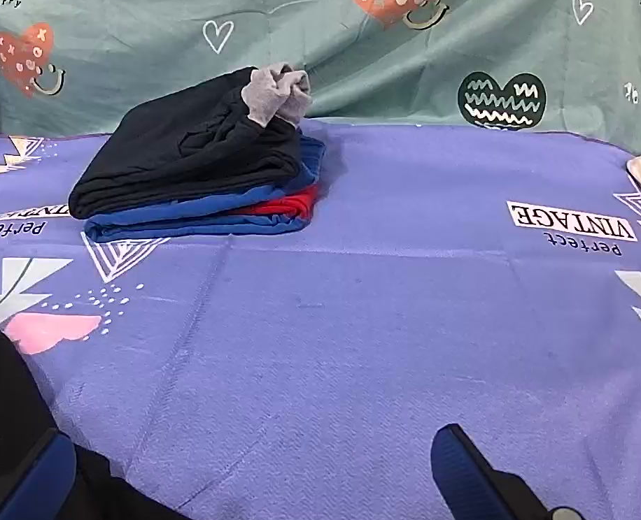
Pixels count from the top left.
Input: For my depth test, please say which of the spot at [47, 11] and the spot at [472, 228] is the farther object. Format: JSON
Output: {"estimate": "spot at [47, 11]"}
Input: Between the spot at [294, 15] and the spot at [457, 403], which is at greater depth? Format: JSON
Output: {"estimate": "spot at [294, 15]"}
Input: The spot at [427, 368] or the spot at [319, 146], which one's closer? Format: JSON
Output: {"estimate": "spot at [427, 368]"}
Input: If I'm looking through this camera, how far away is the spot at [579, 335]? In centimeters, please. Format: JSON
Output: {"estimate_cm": 28.0}
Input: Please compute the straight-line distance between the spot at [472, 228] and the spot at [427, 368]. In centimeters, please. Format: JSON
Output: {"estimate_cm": 18.9}
